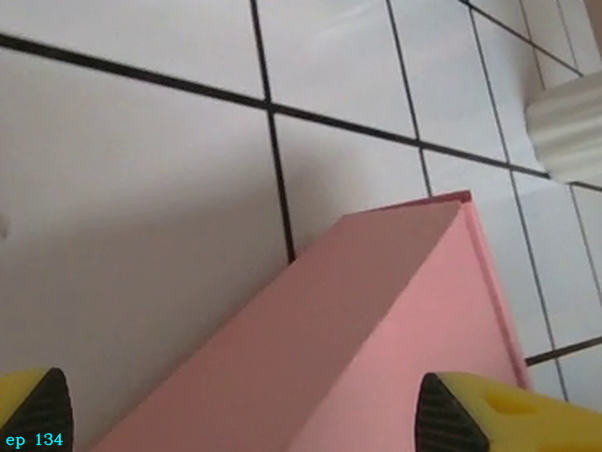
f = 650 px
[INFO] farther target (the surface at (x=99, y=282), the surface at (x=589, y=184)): The surface at (x=589, y=184).
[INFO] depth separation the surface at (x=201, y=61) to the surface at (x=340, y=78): 6.0 cm.
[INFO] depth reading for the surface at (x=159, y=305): 16.2 cm.
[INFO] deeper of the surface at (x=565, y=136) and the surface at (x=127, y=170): The surface at (x=565, y=136).
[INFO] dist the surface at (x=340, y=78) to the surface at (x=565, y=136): 20.1 cm.
